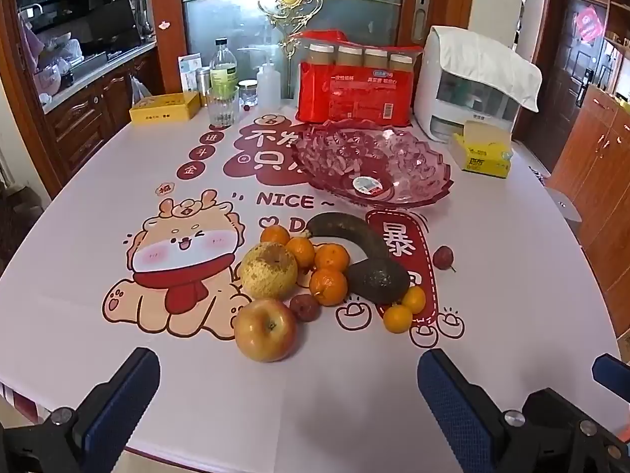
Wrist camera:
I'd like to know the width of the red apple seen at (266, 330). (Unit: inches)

My estimate is 2.5 in.

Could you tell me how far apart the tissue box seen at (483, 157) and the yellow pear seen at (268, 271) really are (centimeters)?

Roughly 55.5 cm.

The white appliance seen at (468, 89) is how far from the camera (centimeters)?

Depth: 53.8 cm.

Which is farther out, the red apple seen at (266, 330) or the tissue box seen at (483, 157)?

The tissue box sits farther back.

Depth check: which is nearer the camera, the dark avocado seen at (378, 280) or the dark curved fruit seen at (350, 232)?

The dark avocado is the nearer one.

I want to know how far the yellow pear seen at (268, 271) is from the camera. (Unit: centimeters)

I'd say 33.4 cm.

